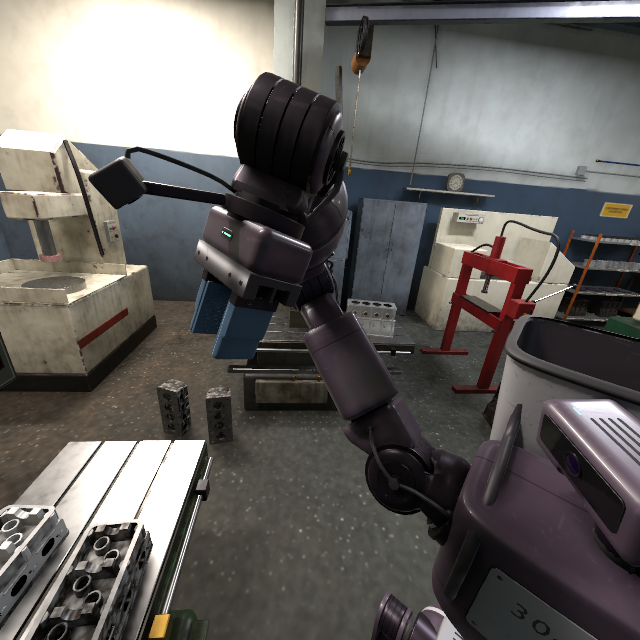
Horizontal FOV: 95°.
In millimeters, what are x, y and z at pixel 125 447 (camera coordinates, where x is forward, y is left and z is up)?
(1192, 794, -520)

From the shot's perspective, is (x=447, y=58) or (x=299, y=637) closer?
(x=299, y=637)

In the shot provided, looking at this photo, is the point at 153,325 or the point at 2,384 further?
the point at 153,325

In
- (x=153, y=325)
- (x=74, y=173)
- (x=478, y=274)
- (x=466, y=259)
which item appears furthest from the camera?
(x=478, y=274)

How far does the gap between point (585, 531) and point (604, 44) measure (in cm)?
622.4

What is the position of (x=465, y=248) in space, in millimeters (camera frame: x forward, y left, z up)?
(3910, -1948, 957)

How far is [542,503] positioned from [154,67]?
5.050 m

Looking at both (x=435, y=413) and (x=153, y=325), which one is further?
(x=153, y=325)

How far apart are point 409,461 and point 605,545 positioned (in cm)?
21.5

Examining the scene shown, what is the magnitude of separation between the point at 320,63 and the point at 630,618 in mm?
3950

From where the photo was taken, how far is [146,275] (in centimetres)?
338.2

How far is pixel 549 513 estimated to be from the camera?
354 millimetres

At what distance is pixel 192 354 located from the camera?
3.187m

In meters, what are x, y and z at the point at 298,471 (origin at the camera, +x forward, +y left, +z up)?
(1.933, 0.142, -1.003)

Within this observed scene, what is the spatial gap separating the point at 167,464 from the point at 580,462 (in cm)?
127.2

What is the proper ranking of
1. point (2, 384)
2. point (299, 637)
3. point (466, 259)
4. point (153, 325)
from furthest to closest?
point (153, 325) > point (466, 259) > point (299, 637) > point (2, 384)

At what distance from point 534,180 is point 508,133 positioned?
83.3 centimetres

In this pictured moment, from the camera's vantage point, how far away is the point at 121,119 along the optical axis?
3.663 metres

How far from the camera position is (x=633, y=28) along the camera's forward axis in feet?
12.140

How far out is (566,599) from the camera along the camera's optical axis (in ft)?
0.975

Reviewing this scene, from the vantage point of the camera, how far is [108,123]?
366.7cm

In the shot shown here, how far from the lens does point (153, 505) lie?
0.985 m

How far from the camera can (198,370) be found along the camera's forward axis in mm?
2916
